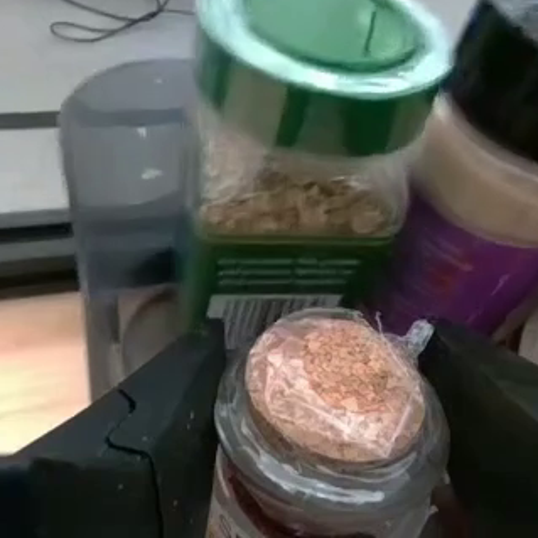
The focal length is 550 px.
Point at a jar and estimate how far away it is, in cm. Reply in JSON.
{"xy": [321, 49], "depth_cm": 8.3}
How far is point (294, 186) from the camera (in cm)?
9.3
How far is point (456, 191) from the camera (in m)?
0.118
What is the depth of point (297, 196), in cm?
9.5
